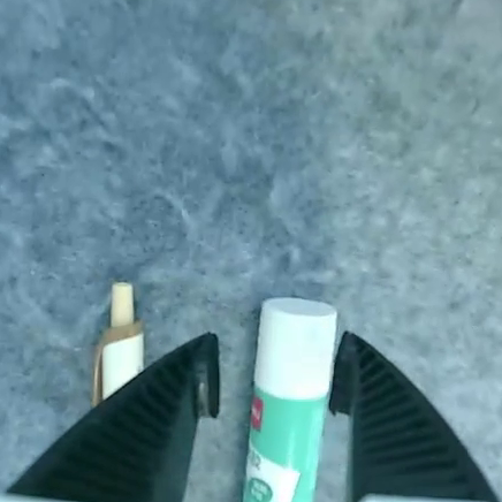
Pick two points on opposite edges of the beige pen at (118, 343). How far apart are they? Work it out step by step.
Real size ≈ 1.2 cm
Opposite edges: (99, 343), (144, 344)
Size in pixels = √((144 − 99)² + (344 − 343)²) = 45 px
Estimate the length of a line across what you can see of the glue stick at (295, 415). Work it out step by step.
Real size ≈ 1.9 cm
Opposite edges: (251, 411), (323, 418)
Size in pixels = √((323 − 251)² + (418 − 411)²) = 72 px
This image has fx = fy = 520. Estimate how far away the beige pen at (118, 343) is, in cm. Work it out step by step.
Distance = focal length × real size / size in pixels = 520 × 1.2 / 45 = 13.9 cm
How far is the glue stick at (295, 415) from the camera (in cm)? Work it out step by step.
Distance = focal length × real size / size in pixels = 520 × 1.9 / 72 = 13.7 cm
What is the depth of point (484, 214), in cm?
14.9
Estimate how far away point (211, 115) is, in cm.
14.1
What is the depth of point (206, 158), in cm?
14.2
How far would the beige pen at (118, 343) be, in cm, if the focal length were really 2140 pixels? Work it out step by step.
Distance = focal length × real size / size in pixels = 2140 × 1.2 / 45 = 57.1 cm
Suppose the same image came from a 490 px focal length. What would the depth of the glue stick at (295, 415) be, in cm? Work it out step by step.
Distance = focal length × real size / size in pixels = 490 × 1.9 / 72 = 12.9 cm
